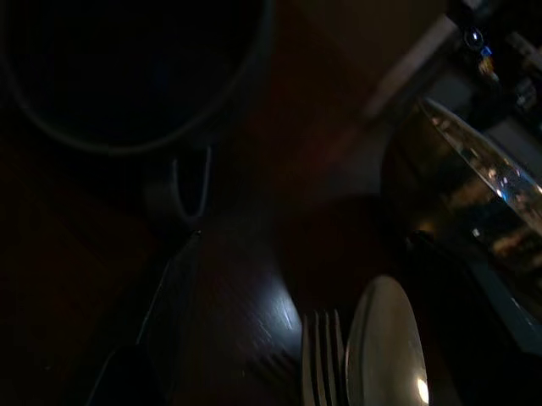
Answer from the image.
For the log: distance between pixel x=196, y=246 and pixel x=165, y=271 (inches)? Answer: ~0.8 in
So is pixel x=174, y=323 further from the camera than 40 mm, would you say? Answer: yes
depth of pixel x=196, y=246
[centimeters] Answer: It's 9.9 cm away.
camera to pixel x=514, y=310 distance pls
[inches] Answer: Close to 2.6 in.
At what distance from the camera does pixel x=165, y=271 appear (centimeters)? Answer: Roughly 8.0 cm.
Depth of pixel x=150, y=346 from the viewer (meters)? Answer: 0.064 m from the camera.
